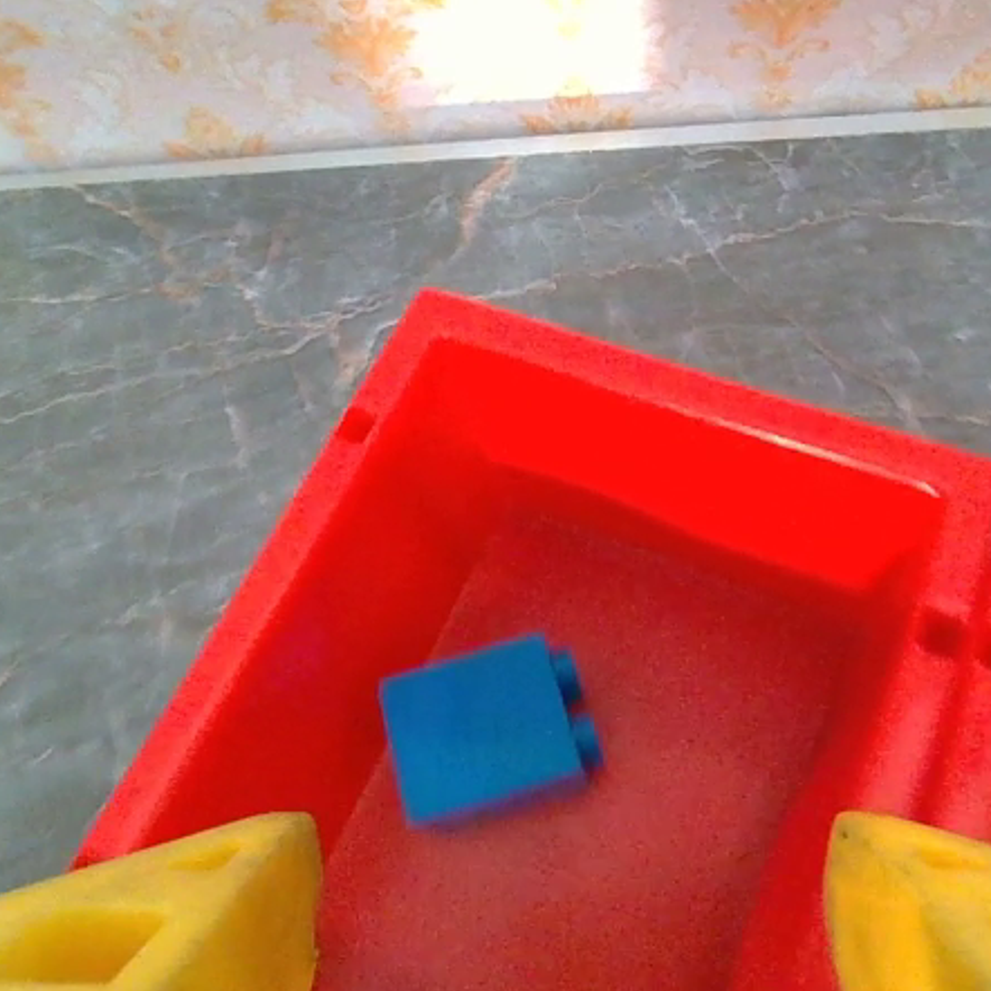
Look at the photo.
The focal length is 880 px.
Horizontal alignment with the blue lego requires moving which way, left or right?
left
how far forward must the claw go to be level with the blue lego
3.1 inches
